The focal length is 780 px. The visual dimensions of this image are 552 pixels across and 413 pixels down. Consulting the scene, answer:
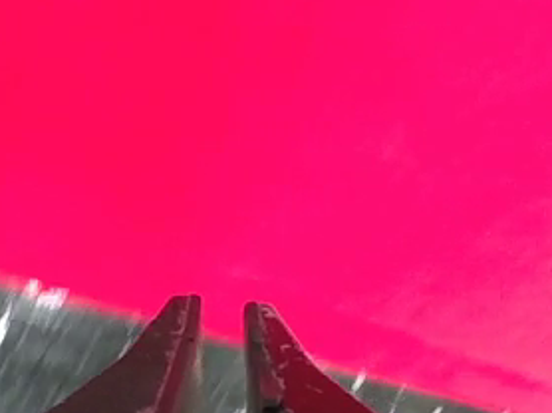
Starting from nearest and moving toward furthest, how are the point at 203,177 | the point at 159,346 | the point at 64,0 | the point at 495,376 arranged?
the point at 159,346
the point at 64,0
the point at 203,177
the point at 495,376

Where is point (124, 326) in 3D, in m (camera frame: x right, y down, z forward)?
(-0.038, 0.030, 0.189)

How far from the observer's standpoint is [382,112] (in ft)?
0.60

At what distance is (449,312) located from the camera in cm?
21.3

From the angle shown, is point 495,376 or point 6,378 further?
point 495,376

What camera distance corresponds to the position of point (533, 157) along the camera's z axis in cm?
20.0

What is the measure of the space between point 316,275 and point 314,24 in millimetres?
63

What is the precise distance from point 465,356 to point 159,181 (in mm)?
104

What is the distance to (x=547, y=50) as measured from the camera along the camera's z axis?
18.8 cm

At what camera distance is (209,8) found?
16.3 cm

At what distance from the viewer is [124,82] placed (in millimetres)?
164

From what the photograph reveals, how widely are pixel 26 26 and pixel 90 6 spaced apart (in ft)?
0.04

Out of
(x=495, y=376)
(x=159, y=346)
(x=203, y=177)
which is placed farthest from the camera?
(x=495, y=376)

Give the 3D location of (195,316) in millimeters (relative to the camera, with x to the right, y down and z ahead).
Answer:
(-15, 20, 141)

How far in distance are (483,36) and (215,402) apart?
0.11 metres

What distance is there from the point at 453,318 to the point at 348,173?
56 mm

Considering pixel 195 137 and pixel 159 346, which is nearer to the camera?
pixel 159 346

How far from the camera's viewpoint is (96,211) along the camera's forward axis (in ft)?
0.57

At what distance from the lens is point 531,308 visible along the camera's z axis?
0.22 meters

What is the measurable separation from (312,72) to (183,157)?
35mm

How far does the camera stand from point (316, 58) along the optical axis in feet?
0.57

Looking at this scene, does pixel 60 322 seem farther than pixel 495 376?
No

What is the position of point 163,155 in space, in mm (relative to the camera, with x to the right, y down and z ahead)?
(-25, -11, 173)
